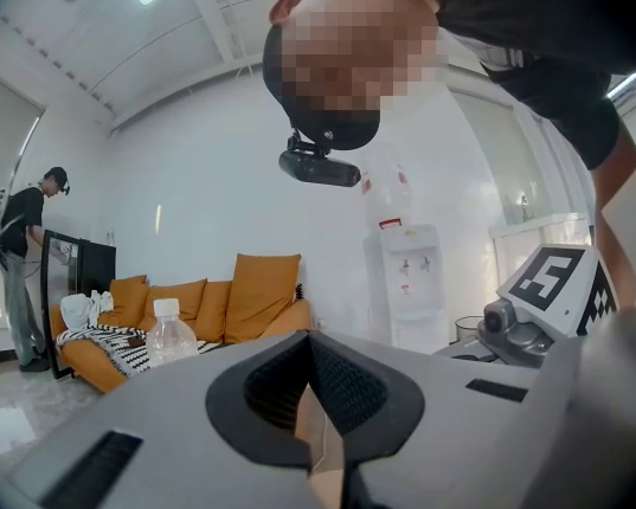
> What is the direct line distance between the bottle at 171,333 and the point at 413,124, in centimeters? Answer in a sentence.
distance from the bottle at 171,333 to the point at 413,124 is roughly 185.4 cm
> Depth of the bottle at 171,333 from the viewer, in centimeters? Answer in a sentence.
Measured from the camera, the bottle at 171,333 is 16.7 cm away.
> Q: distance between the point at 152,319 and the point at 243,184, in centimeters? Answer in a sentence.
The actual distance between the point at 152,319 and the point at 243,184 is close to 111.3 cm.
